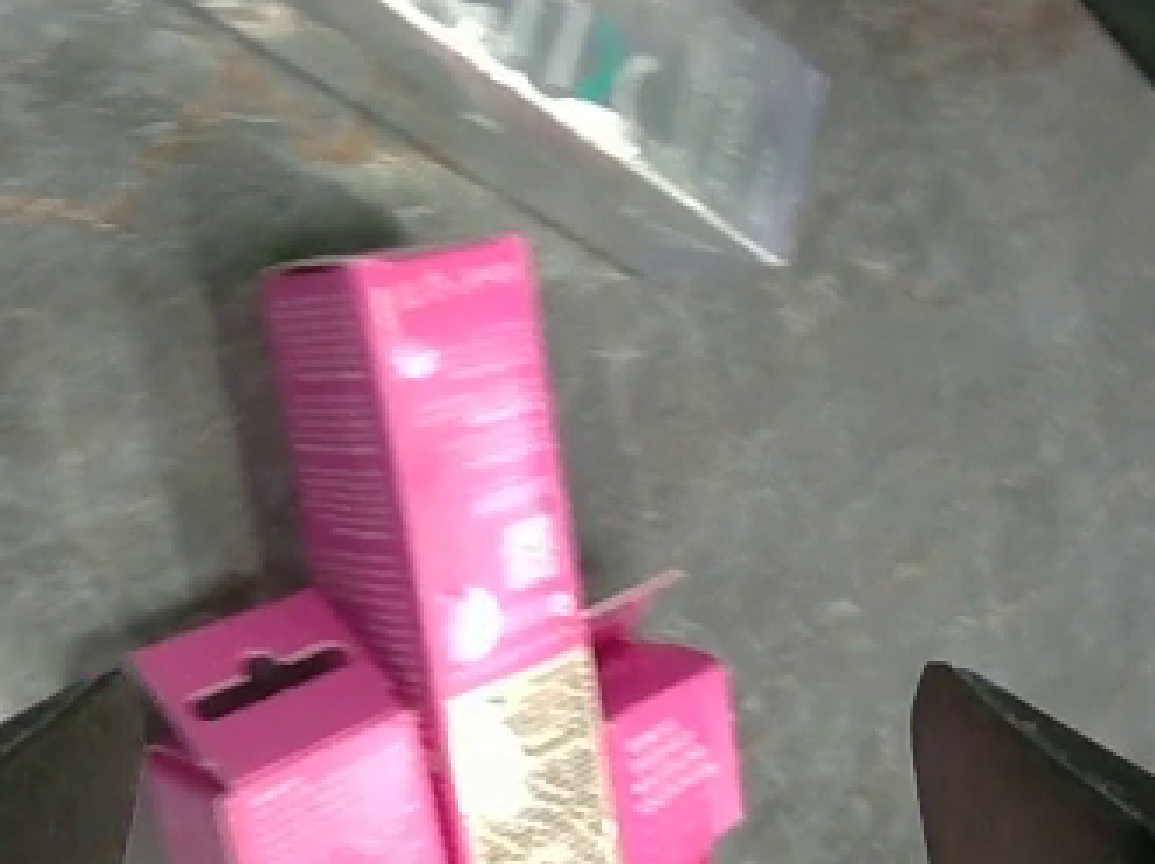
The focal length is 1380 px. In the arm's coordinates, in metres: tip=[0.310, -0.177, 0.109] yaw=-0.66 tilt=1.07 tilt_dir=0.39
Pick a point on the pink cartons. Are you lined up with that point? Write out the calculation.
Pink cartons: at (453, 603)
Going straight down, the gripper lands at: (135, 649)
Error right in the picture ≈ 0.046 m
Error up in the picture ≈ 0.006 m
Picture right, in the arm's axes = (cos(yaw), sin(yaw)) = (cos(-0.66), sin(-0.66)) = (0.790, -0.613)
Picture up, in the arm's axes = (-sin(yaw), cos(yaw)) = (0.613, 0.790)
Move = error right × picture right + error up × picture up = 0.046 × (0.790, -0.613) + 0.006 × (0.613, 0.790) = (0.040, -0.023) m
Goal = tip + move = (0.310, -0.177) + (0.040, -0.023) = (0.350, -0.200) m
Distance to move = √(0.040² + (-0.023)²) = 0.046 m
Lined up (within 0.02 m)? 0.046 ≥ 0.02, so no
